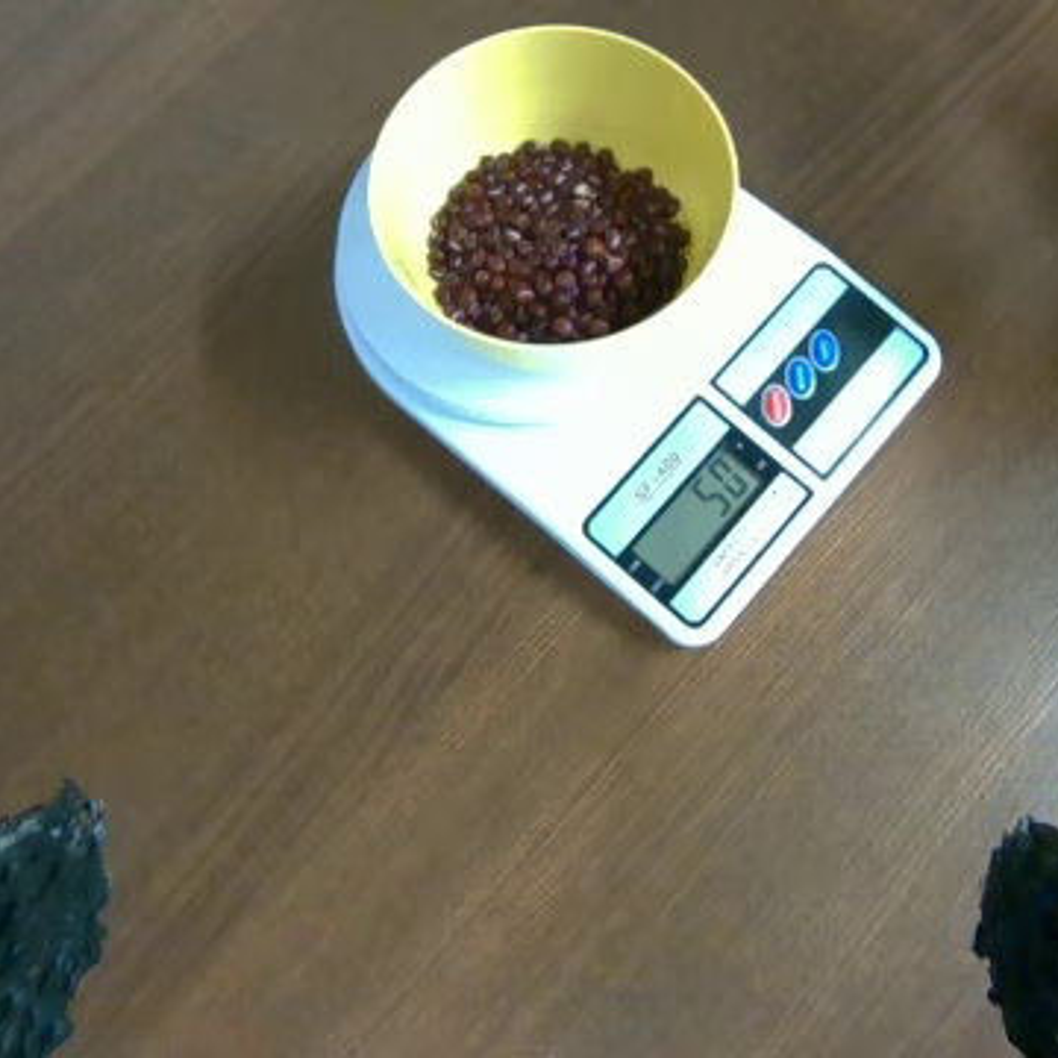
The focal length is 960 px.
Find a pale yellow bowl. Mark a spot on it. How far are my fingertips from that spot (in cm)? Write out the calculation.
Where the fingertips would meet: pixel (550, 868), depth ~ 9.5 cm
Pale yellow bowl: pixel (548, 83), depth ~ 33.8 cm
Ahead = object depth - fingertip depth = 33.8 - 9.5 = 24.3 cm
Right of the fingertips ~ -0.3 cm
Down from the fingertips ~ -19.3 cm
Straight-line distance = sqrt(ahead**2 + right**2 + down**2) = sqrt(24.3**2 + (-0.3)**2 + (-19.3)**2) = 31.0 cm
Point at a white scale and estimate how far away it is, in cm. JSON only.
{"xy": [680, 465], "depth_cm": 34.7}
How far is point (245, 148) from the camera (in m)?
0.417
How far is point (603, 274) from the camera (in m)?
0.332
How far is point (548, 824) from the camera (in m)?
0.336
